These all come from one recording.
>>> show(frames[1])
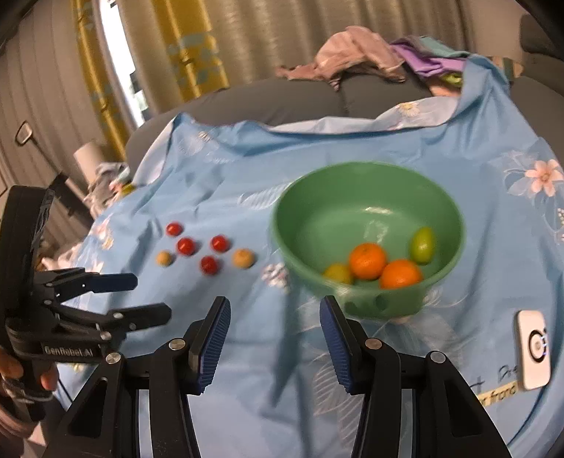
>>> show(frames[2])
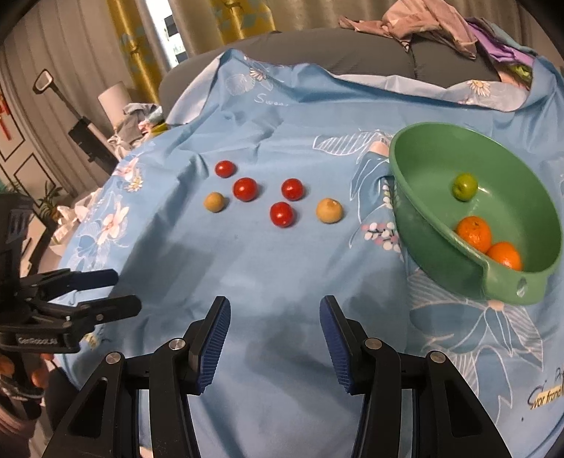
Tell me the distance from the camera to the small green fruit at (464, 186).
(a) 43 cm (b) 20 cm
b
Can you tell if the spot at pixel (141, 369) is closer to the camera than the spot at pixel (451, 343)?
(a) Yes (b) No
a
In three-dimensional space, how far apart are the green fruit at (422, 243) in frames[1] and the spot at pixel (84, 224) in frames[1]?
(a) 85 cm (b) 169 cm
b
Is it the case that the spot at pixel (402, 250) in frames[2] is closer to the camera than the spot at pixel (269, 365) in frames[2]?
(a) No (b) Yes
a
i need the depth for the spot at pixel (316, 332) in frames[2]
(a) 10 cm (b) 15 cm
b
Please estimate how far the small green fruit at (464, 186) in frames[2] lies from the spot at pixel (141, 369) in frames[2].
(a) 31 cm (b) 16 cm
a
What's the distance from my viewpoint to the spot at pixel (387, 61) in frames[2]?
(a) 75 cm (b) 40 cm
b
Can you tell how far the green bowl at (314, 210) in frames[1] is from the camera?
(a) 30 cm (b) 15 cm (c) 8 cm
a
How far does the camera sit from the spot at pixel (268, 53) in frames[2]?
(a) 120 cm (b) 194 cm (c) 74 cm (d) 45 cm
d
